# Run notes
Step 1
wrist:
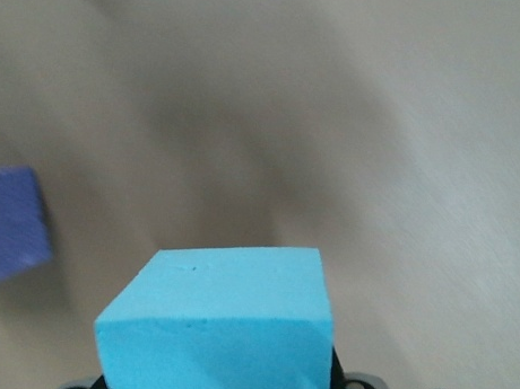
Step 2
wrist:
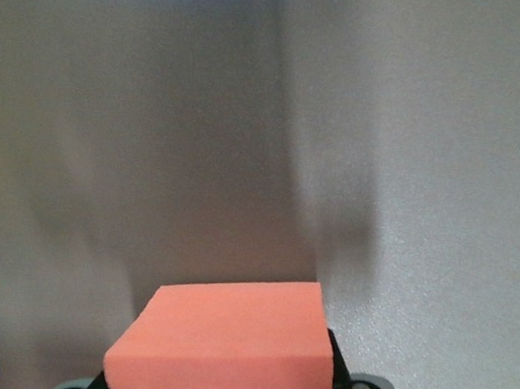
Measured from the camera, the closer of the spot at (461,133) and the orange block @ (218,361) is the orange block @ (218,361).
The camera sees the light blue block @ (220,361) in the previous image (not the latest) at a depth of 107 mm.
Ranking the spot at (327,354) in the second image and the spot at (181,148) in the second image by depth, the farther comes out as the spot at (181,148) in the second image.
